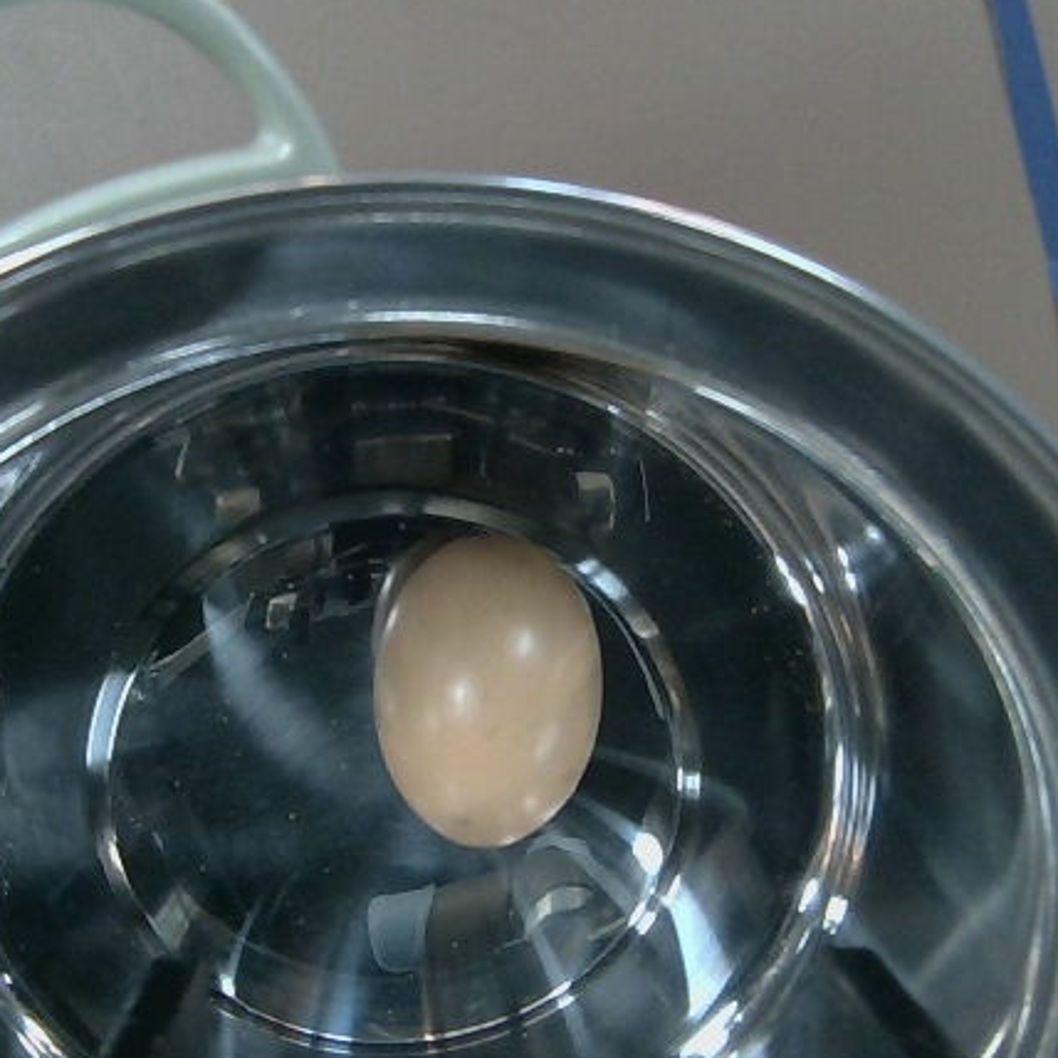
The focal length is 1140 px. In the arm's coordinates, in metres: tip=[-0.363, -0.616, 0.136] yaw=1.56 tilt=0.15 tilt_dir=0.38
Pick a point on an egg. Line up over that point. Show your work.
Egg: at (488, 646)
Where the gripper would land: (451, 763)
Error right in the image: about 0.008 m
Error up in the image: about 0.025 m
Image right, in the arm's axes = (cos(yaw), sin(yaw)) = (cos(1.56), sin(1.56)) = (0.011, 1.000)
Image up, in the arm's axes = (-sin(yaw), cos(yaw)) = (-1.000, 0.011)
Move = error right * image right + error up * image up = 0.008 * (0.011, 1.000) + 0.025 * (-1.000, 0.011) = (-0.025, 0.008) m
Target = tip + move = (-0.363, -0.616) + (-0.025, 0.008) = (-0.388, -0.608) m
Distance to move = sqrt((-0.025)^2 + 0.008^2) = 0.026 m
Lined up to begin with (within 0.02 m)? 0.026 >= 0.02, so no
